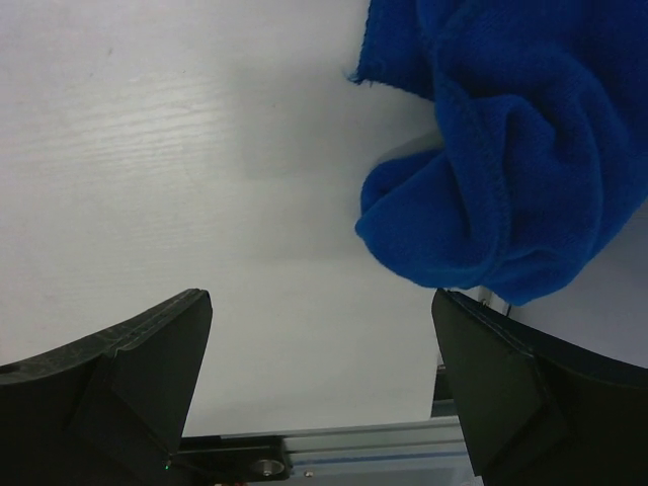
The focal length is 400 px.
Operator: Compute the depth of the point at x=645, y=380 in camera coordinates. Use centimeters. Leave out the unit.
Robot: 6.4
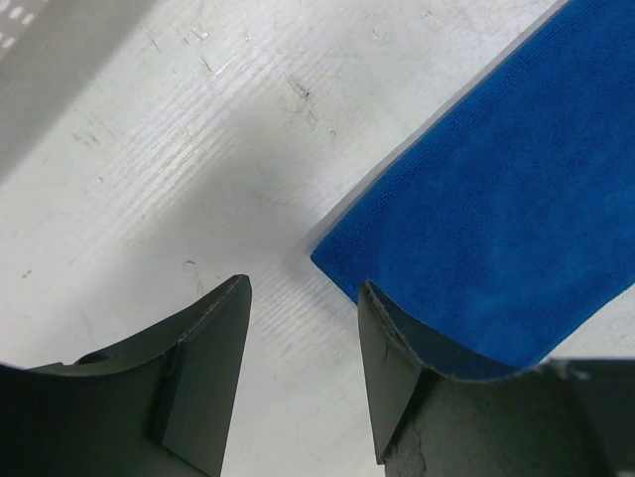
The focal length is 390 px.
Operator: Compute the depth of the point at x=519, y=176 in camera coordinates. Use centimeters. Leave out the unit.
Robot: 19.7
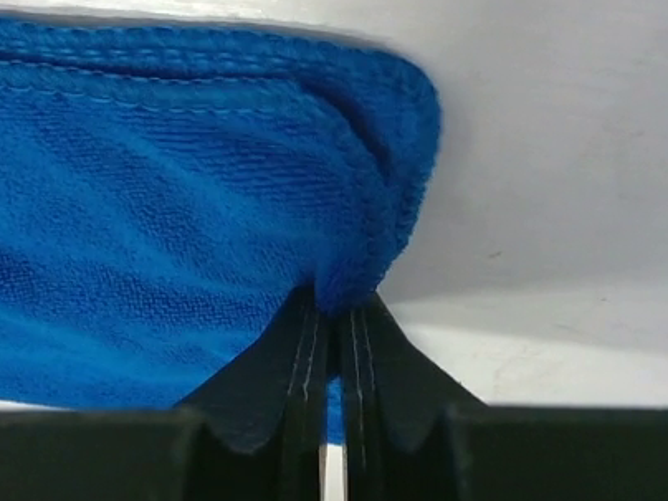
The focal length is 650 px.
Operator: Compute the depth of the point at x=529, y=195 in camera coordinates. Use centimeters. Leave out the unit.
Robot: 11.5
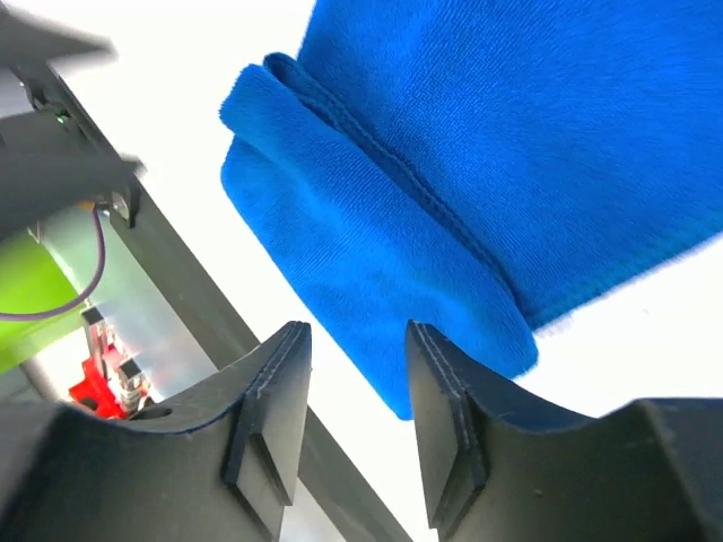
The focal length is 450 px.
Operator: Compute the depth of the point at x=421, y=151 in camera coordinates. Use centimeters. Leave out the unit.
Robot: 16.5
